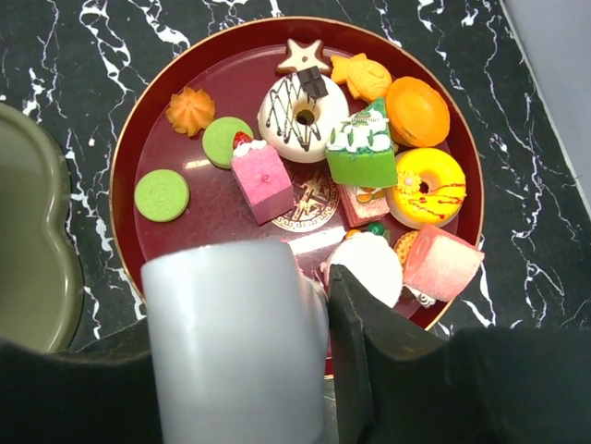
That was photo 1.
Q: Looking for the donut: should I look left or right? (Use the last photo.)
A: right
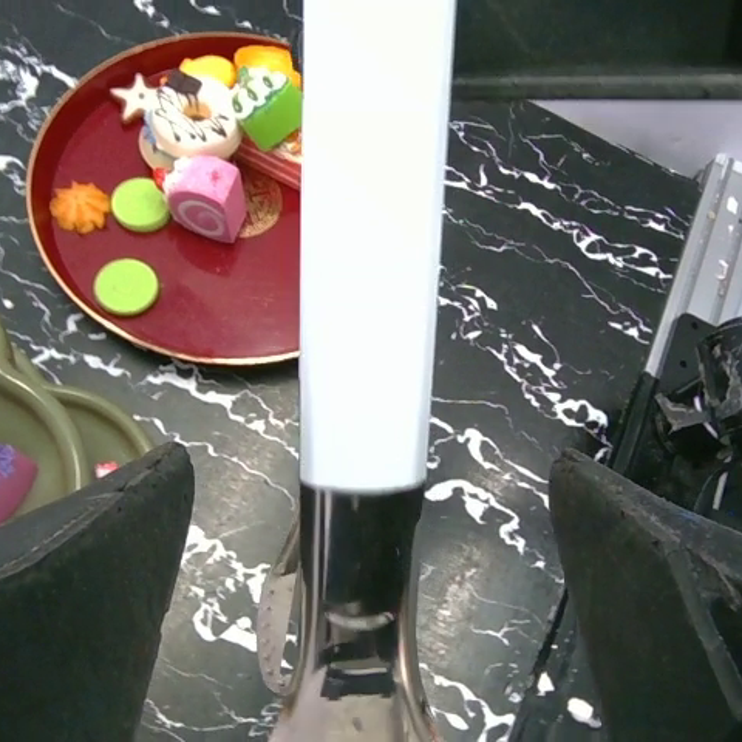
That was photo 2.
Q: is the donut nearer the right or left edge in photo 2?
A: left
